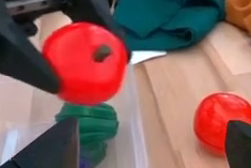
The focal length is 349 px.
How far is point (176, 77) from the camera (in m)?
0.40
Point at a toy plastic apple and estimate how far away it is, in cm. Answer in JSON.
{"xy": [85, 62], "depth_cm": 21.5}
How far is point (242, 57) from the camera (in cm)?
41.8
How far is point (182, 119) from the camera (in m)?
0.35
